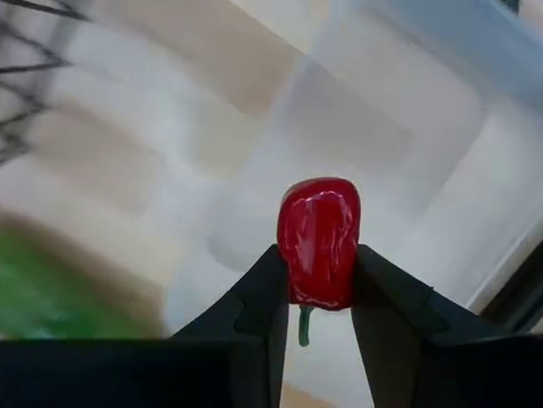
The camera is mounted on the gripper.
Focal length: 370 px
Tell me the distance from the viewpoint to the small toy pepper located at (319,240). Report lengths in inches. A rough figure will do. 4 in
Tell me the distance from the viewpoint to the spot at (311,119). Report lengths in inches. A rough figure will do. 8 in
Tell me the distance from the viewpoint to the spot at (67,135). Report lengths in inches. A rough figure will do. 8 in
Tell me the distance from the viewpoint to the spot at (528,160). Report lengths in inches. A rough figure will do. 9 in
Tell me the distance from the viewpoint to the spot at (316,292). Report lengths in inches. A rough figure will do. 4 in
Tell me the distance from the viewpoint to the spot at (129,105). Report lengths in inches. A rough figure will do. 8 in
